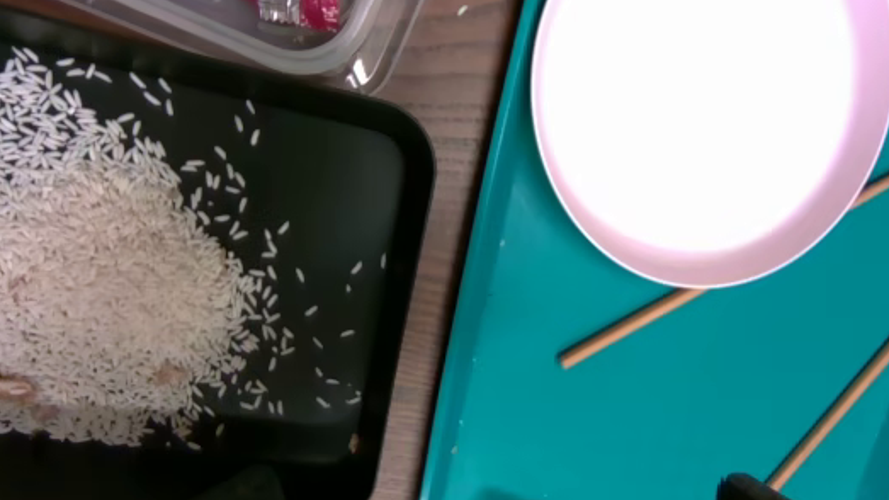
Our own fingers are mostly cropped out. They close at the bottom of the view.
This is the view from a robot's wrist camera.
<question>gripper to the teal tray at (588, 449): go left or go right?</question>
<answer>right</answer>
<question>Looking down the gripper's axis, how far ahead of the tips is the teal tray?</question>
<answer>171 mm</answer>
